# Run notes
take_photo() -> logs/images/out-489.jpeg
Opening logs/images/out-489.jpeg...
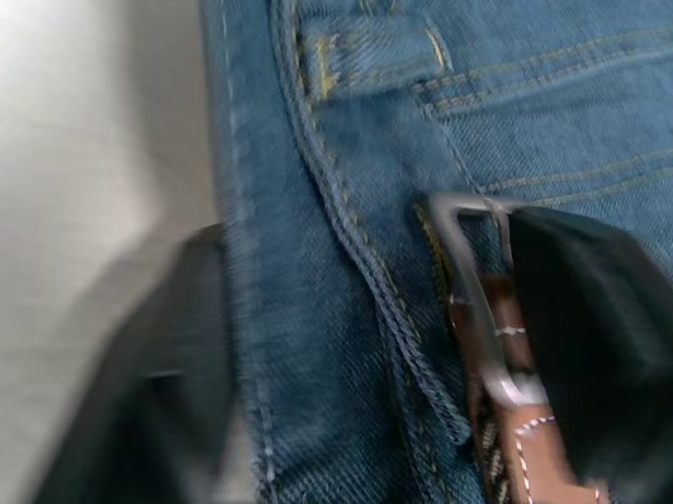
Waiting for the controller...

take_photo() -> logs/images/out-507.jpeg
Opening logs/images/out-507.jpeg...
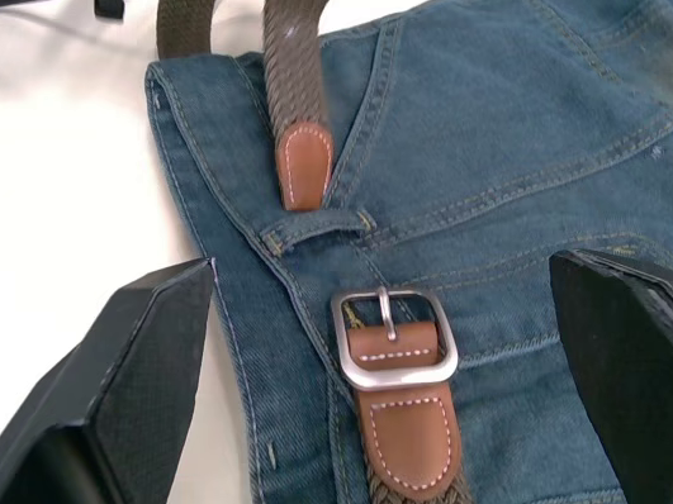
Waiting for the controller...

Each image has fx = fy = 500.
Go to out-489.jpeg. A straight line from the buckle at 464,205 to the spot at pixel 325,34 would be 1.9 in long.
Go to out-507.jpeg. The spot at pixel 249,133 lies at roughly 8.8 in from the camera.
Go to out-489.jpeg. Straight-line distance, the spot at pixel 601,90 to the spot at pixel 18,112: 5.7 in.
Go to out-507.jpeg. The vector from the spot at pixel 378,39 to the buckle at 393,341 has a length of 7.3 in.
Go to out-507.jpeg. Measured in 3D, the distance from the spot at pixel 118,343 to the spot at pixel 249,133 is 6.7 in.
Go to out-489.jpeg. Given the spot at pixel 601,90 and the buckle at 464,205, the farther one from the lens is the spot at pixel 601,90.
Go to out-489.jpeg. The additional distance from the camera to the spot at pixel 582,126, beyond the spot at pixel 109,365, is 2.5 in.
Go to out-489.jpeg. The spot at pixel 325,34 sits 4.2 in from the camera.
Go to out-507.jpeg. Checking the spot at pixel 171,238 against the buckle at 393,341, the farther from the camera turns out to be the spot at pixel 171,238.
